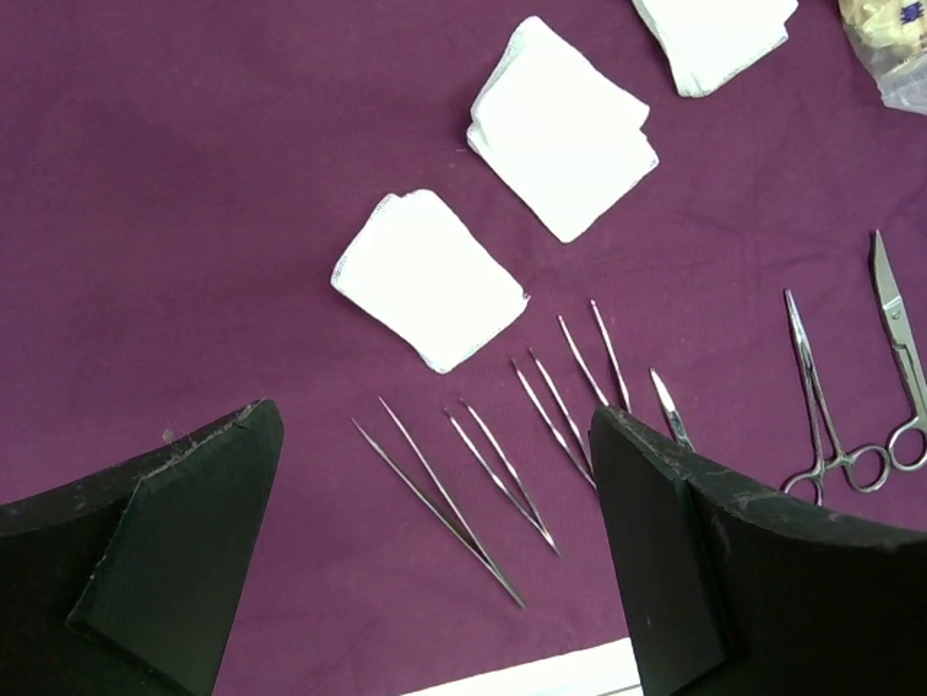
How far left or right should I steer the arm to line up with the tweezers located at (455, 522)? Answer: 0.7 cm right.
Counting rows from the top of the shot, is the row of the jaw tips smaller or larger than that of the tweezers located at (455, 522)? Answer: Smaller.
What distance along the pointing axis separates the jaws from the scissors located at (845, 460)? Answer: About 6.5 cm.
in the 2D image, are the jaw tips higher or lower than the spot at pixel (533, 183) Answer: Lower.
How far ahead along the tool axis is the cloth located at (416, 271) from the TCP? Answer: About 9.3 cm.
